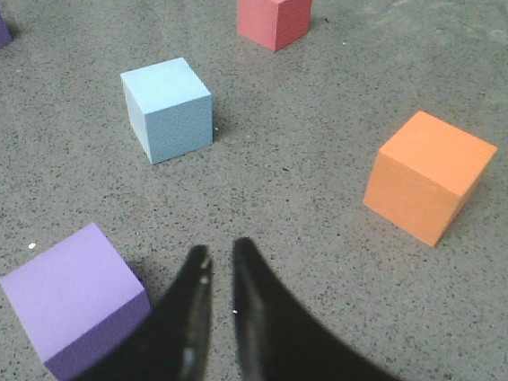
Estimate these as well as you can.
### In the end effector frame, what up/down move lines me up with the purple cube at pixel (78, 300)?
Down by 8.9 centimetres

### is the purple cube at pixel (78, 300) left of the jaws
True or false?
True

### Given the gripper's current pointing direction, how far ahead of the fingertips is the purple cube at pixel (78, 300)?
Roughly 10.1 centimetres

